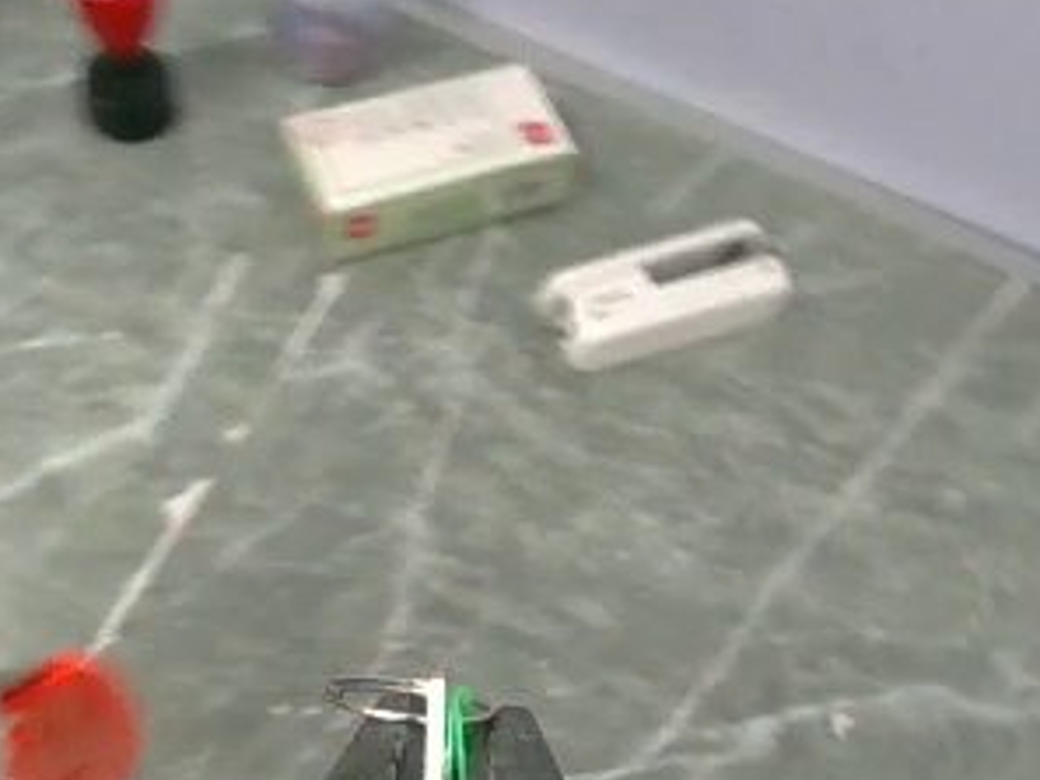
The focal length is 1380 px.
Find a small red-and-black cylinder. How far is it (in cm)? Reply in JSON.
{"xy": [113, 33], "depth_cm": 55.6}
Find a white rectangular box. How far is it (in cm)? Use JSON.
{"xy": [432, 155], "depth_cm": 57.2}
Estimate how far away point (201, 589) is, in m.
0.508
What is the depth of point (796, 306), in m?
0.610
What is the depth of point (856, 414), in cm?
58.7
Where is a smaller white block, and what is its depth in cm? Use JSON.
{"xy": [663, 295], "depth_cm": 56.8}
